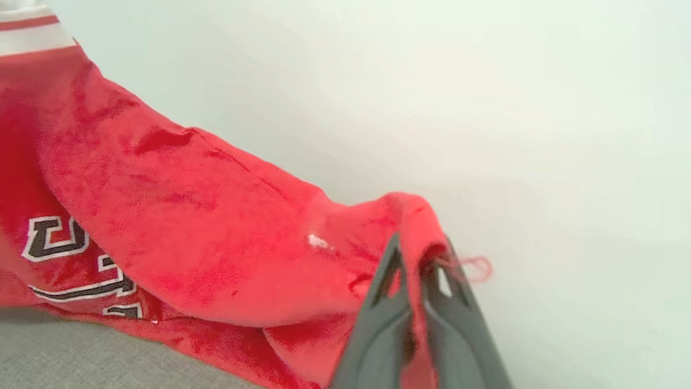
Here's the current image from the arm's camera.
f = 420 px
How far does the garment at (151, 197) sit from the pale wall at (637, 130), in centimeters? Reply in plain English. 26.8 centimetres
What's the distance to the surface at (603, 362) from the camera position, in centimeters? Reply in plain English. About 33.0 centimetres.
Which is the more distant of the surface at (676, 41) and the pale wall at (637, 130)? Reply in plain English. My answer is the pale wall at (637, 130).
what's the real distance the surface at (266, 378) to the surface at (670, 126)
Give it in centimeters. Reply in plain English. Around 29.1 centimetres, point to point.
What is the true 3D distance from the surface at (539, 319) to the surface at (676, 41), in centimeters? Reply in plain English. Close to 24.2 centimetres.
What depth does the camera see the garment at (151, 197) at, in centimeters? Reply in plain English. It's about 20.3 centimetres away.
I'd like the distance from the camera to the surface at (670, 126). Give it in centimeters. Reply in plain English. The depth is 22.1 centimetres.
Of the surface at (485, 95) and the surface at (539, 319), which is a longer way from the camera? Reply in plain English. It would be the surface at (539, 319).
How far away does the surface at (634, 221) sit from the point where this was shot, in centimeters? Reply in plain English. Approximately 25.9 centimetres.
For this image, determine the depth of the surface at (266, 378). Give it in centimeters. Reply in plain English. About 26.7 centimetres.
